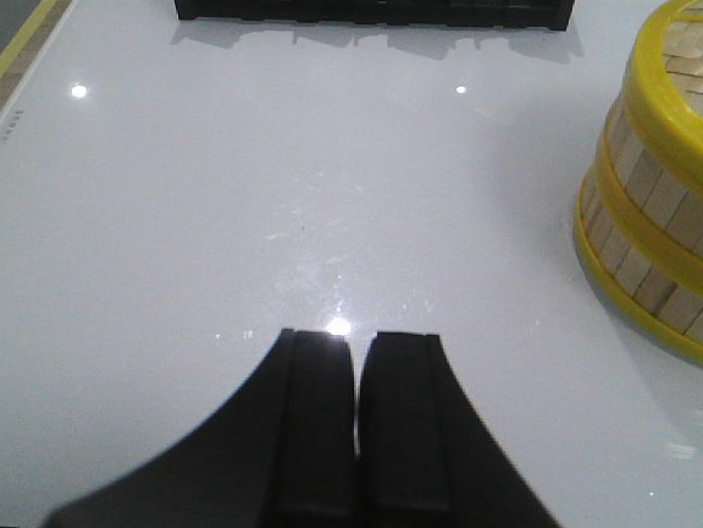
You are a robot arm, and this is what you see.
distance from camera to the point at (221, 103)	54 cm.
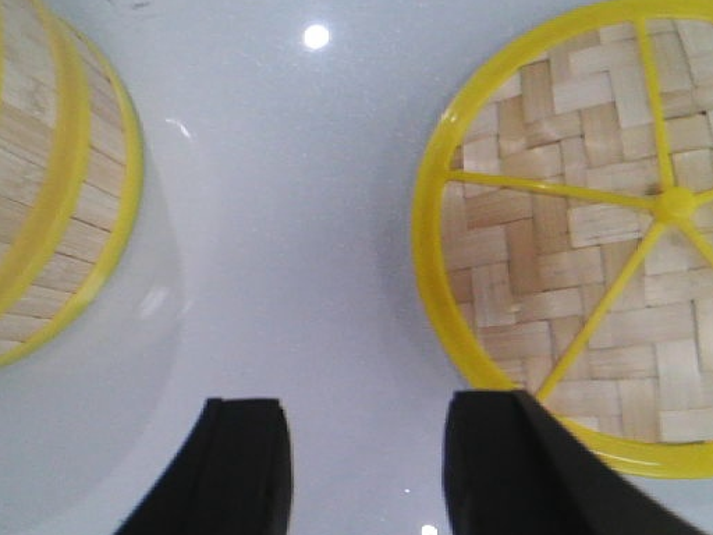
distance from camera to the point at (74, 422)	36 cm.
